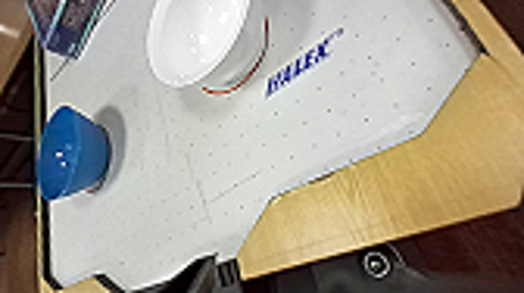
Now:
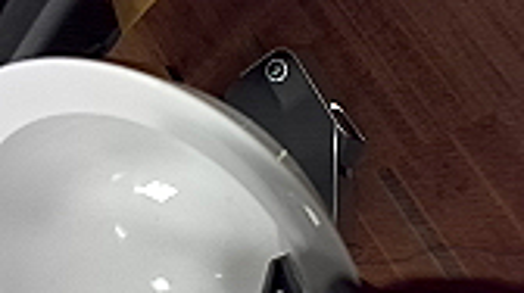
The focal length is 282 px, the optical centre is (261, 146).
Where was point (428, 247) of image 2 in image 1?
out of view
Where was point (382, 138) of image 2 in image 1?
out of view
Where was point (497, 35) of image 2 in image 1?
out of view
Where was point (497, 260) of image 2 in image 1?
out of view
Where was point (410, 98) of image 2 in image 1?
out of view
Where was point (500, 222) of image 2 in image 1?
out of view
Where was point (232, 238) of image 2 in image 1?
out of view
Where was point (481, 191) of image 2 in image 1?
out of view
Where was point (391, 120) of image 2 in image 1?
out of view
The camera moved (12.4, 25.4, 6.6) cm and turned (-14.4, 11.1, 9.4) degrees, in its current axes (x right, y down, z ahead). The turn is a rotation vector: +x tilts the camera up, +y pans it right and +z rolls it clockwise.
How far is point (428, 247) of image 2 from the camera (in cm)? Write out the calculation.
Same point in image 1: out of view, so can't triangulate
Depth ≈ 88.3 cm
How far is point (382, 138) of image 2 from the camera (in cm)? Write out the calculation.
Same point in image 1: out of view, so can't triangulate
Depth ≈ 88.4 cm
